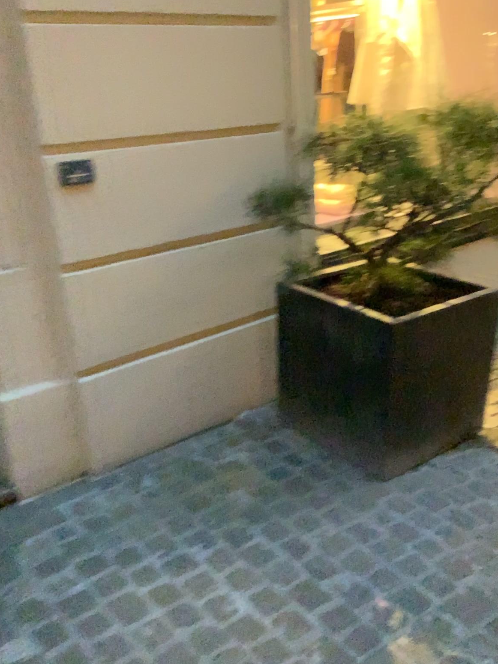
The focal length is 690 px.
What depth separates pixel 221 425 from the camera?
9.16ft

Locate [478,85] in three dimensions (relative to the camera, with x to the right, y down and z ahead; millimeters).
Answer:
(1437, -1547, 4208)

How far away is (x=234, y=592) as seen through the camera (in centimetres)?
191

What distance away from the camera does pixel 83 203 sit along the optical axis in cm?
224

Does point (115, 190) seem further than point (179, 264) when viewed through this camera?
No

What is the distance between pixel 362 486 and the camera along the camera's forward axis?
238 cm

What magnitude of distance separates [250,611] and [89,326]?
108cm

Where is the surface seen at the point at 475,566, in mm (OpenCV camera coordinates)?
(654, 678, 1978)

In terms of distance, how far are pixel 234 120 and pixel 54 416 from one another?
1.25 metres

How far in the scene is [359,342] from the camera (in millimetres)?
2317

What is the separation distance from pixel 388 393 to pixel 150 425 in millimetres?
907

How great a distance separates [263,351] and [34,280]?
1005mm

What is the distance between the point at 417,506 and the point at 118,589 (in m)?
0.99

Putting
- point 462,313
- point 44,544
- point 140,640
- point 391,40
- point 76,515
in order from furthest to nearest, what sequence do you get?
point 391,40, point 462,313, point 76,515, point 44,544, point 140,640

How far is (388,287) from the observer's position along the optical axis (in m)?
2.40

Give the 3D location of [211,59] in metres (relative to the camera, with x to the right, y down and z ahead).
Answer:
(-0.13, -0.97, 2.42)

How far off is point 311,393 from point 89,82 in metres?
1.34

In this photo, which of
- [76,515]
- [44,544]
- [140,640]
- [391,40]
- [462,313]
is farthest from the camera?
[391,40]

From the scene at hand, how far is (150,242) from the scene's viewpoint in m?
2.44

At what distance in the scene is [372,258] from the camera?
7.86 feet

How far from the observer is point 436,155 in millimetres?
2434

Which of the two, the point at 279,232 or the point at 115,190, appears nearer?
the point at 115,190
